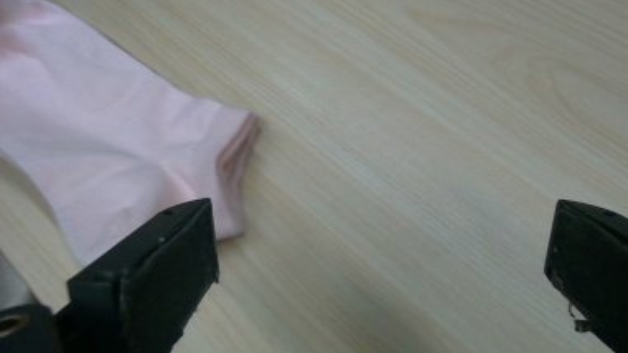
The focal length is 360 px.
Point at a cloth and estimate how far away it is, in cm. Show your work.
Pixel: (124, 147)
Edges: (59, 224), (145, 68)
Size in pixels = sqrt((145 - 59)^2 + (224 - 68)^2) = 178 px
Physical size: about 9.5 cm
Distance = focal length * physical size / size in pixels = 360 * 9.5 / 178 = 19.2 cm
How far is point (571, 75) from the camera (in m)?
0.20
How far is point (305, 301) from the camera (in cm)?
15.8
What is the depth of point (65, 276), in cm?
16.4
